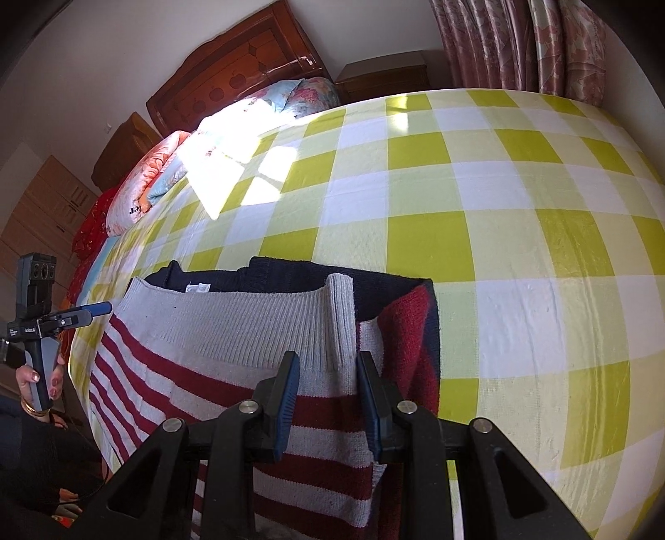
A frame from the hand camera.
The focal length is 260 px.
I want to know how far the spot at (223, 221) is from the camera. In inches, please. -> around 10.8in
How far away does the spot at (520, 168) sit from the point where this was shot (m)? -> around 0.143m
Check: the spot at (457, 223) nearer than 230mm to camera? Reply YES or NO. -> YES
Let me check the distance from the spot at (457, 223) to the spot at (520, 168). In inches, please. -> around 3.5in
